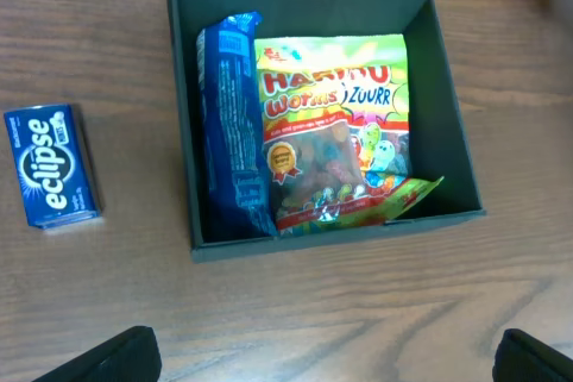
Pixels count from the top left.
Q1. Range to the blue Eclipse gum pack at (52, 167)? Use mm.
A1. Somewhere near 249 mm.

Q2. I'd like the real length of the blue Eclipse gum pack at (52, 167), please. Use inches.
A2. close to 3 in

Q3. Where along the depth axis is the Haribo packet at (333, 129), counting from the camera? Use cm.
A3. It's about 32 cm away.

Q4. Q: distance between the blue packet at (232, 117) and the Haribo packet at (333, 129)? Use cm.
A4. I get 9 cm.

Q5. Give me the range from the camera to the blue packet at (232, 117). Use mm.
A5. Looks like 270 mm.

